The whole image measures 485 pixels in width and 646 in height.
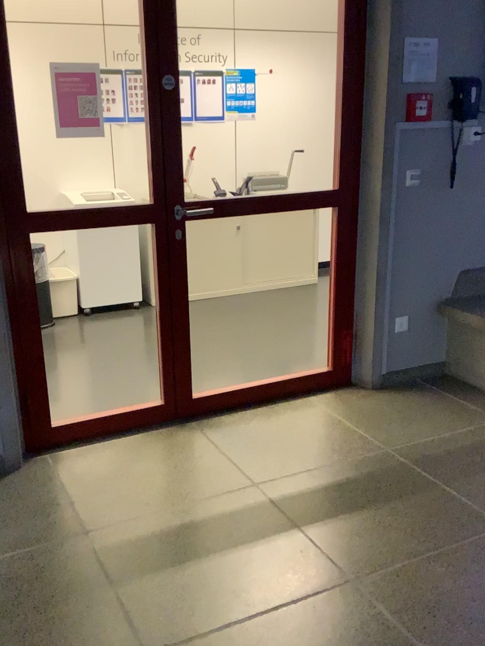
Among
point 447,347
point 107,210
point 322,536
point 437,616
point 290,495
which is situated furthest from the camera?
point 447,347

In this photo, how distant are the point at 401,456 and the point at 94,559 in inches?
56.8

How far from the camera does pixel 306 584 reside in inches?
87.5

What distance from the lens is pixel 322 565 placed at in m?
2.32

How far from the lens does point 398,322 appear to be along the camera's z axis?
3.82 meters

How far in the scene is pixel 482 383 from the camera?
372 cm

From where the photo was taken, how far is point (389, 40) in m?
3.28

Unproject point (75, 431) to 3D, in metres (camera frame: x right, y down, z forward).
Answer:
(-0.80, 0.52, 3.21)

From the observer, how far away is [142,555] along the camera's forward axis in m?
2.37

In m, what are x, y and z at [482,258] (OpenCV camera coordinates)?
(1.39, -0.38, 3.99)

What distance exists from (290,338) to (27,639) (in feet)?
9.98

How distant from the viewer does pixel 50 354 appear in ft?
12.2

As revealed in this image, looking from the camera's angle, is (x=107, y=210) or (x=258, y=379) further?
(x=258, y=379)

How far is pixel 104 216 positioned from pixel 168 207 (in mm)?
304

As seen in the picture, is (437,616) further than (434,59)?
No

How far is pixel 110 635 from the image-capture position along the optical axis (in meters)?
2.00

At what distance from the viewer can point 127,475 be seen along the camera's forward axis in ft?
9.51

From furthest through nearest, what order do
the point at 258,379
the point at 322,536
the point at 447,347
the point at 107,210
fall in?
the point at 447,347 > the point at 258,379 > the point at 107,210 > the point at 322,536

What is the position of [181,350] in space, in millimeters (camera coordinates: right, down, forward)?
(-303, 139, 3346)

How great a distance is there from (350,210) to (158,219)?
1061 mm

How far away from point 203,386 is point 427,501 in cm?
148

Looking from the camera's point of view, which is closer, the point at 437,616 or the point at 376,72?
the point at 437,616

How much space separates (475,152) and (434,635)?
2.64 meters
